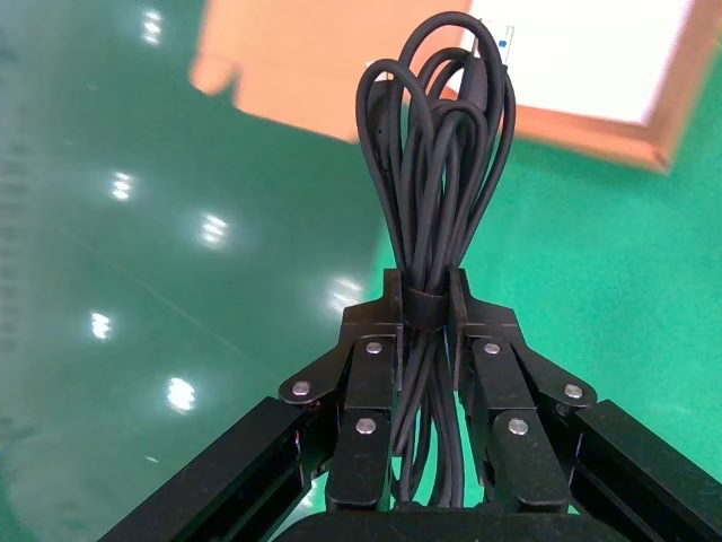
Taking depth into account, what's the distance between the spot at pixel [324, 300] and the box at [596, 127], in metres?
Somewhere around 0.273m.

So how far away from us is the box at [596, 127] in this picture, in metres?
Estimated at 0.309m.

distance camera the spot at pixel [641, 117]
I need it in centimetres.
Roughly 29.4cm from the viewpoint.

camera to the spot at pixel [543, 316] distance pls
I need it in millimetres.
Maybe 345mm.

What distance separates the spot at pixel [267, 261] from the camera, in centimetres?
Looks like 51.0cm.

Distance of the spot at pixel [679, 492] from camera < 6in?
Yes.

